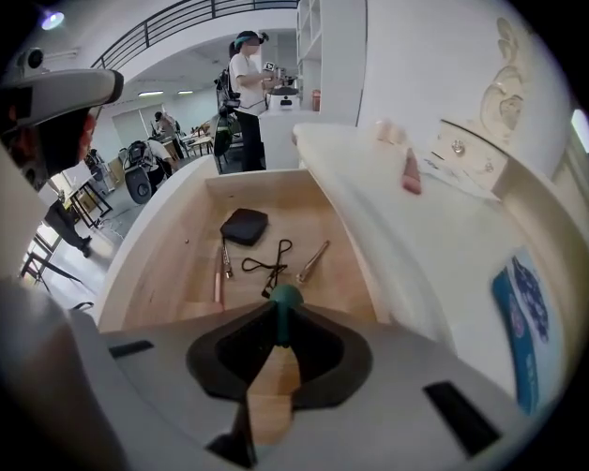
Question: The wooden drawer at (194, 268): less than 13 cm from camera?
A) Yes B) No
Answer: B

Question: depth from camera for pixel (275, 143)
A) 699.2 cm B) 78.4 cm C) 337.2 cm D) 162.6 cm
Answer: B

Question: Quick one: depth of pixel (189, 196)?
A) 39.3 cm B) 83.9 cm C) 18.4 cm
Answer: C

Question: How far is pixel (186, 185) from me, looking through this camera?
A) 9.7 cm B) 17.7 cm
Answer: B

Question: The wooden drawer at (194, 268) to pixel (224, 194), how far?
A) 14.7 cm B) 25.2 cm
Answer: A

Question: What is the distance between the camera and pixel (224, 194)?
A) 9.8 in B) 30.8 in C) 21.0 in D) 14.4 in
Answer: A

